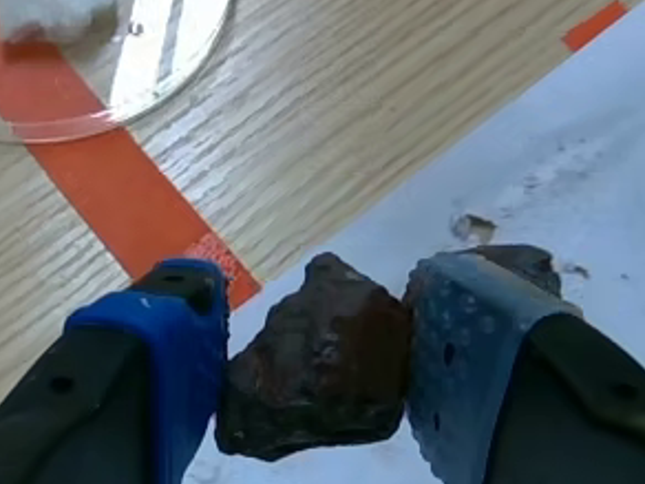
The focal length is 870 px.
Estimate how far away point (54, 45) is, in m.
0.200
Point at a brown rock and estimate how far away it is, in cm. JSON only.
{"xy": [321, 379], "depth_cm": 12.5}
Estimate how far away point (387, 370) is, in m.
0.128
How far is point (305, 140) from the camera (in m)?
0.193
